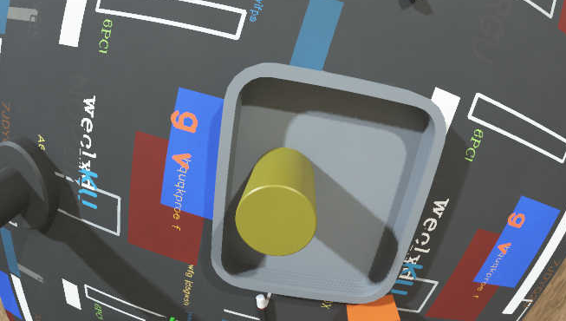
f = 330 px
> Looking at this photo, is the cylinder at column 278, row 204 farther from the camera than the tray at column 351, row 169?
No.
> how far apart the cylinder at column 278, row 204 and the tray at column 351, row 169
Roughly 8.1 cm.
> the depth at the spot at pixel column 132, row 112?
Its depth is about 22.5 cm.
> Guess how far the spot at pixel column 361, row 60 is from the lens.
20.3 cm, roughly.
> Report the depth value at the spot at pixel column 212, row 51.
The depth is 20.8 cm.
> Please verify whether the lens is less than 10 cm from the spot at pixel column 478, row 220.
No.
